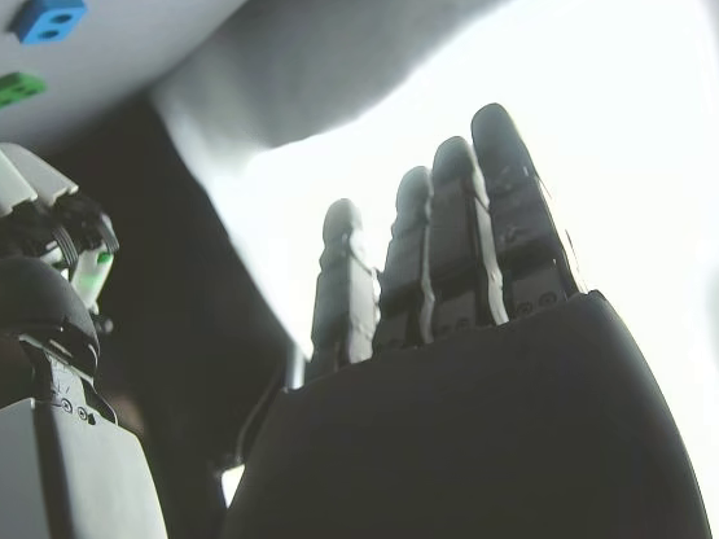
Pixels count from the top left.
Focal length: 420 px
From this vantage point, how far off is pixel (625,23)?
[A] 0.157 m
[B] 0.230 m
B
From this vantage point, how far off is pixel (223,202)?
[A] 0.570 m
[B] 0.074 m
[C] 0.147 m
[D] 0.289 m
A
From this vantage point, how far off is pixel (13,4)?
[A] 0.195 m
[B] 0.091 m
A
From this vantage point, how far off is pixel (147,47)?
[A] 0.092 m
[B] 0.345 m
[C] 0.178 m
B
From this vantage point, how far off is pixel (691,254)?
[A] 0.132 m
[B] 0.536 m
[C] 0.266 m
C
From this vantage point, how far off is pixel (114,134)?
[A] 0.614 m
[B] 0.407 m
A
